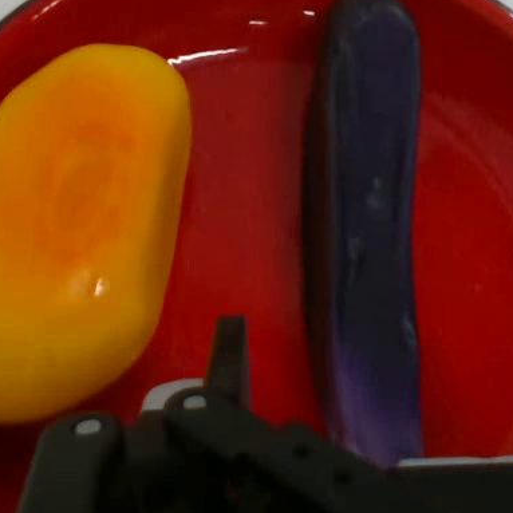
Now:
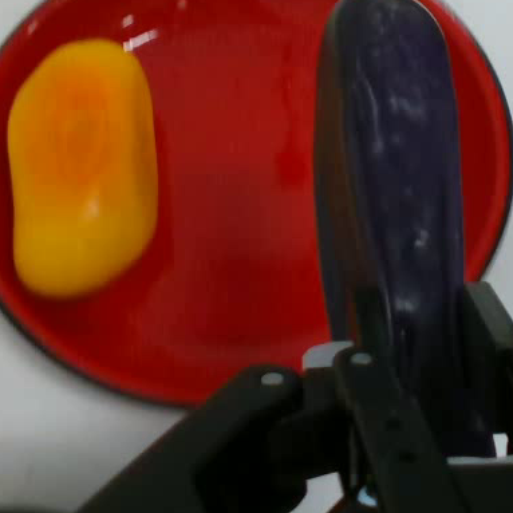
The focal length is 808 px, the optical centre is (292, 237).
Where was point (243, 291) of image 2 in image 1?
hidden
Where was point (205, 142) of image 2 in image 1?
[249, 220]
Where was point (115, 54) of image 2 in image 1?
[159, 75]
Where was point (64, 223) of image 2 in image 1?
[24, 316]
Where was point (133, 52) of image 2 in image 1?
[179, 72]
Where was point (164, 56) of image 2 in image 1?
[219, 88]
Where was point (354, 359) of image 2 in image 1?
on the gripper
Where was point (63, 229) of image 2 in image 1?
[19, 326]
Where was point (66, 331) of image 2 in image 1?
out of view
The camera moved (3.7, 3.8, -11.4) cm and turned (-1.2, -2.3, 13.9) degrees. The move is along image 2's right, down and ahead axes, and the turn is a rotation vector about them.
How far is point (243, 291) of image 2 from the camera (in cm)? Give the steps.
Same point in image 1: hidden, so can't triangulate
Depth ≈ 36.8 cm
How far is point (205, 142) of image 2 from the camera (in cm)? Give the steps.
Same point in image 1: (249, 220)
Lens distortion: small
With the camera's turn undone = (249, 220) rotated by (1.2, 2.3, -13.9) degrees = (276, 210)
Parallax in x = 276 - 205 = 71 px
Pixels from centre = 276 - 292 = -16 px
Depth = (focal length · move right - pixels from centre · move ahead) / parallax = (808 · 3.7 - (-16) · (-11.4)) / 71 = (2989.6 - 182.4) / 71 = 2807.2 / 71 = 39.5 cm
